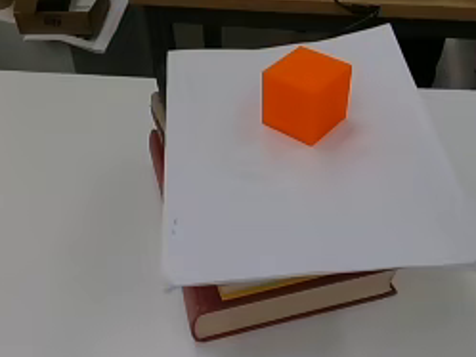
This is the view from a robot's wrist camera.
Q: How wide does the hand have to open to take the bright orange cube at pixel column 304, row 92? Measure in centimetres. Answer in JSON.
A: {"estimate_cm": 6.8}
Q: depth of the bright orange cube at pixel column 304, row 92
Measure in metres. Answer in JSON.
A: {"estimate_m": 0.428}
